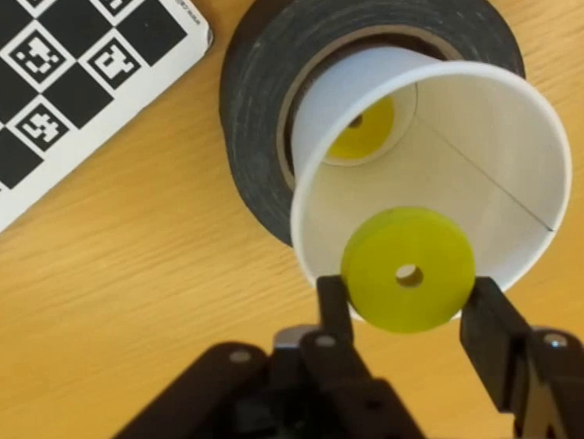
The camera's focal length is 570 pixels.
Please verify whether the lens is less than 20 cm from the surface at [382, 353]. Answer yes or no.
no
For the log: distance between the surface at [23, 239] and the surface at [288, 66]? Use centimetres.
approx. 15.7 cm
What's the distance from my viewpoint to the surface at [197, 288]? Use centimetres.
approx. 30.5 cm
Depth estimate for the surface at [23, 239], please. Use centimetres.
approx. 27.5 cm
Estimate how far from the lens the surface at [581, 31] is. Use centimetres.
approx. 26.8 cm
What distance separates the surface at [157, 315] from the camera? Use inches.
approx. 12.2 in
